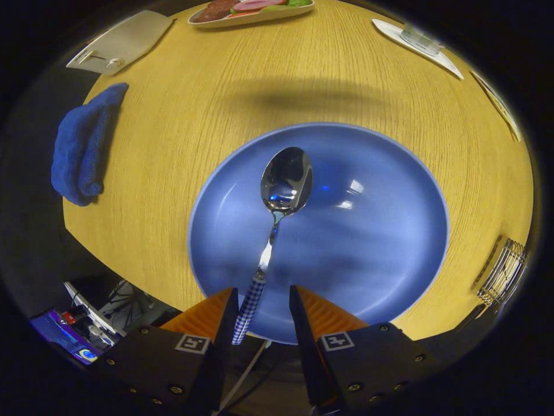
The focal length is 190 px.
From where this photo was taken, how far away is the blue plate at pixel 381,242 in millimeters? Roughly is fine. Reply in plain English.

The z-distance from the camera to the blue plate at pixel 381,242 is 136 millimeters.

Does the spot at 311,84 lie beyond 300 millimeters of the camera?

no

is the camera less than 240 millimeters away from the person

I can't spot any person.

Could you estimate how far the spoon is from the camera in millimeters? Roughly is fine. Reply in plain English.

From the lens, the spoon is about 117 millimeters away.

